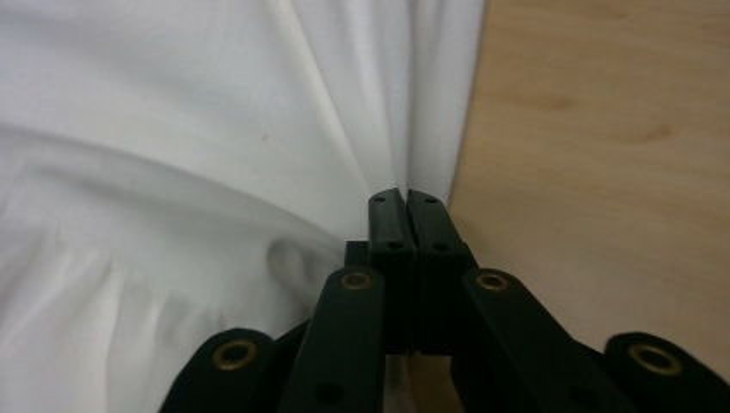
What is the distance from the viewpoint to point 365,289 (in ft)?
0.226

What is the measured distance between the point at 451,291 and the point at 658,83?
129mm

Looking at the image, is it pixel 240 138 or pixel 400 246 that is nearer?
pixel 400 246

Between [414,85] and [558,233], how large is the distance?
0.068 m

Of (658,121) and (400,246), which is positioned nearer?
(400,246)

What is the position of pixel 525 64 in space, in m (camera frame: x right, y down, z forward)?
(0.064, -0.056, 0.147)

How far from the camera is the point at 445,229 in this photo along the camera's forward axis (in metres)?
0.083

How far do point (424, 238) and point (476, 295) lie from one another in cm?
1.8

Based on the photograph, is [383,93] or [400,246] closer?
[400,246]

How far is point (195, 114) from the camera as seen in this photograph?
14.4cm

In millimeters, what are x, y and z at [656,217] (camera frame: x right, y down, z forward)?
(89, 4, 113)

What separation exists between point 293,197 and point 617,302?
9.8 centimetres

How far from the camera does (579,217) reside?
0.115 metres

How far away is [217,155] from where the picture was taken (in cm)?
13.4

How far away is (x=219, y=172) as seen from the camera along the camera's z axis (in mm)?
130

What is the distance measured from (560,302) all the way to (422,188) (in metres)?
0.051

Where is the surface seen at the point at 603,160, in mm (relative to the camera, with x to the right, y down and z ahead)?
(80, -15, 124)

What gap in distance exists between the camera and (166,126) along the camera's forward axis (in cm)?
14.5

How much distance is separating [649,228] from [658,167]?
24 mm

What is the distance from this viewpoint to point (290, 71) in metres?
0.143

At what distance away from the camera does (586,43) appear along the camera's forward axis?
151 millimetres
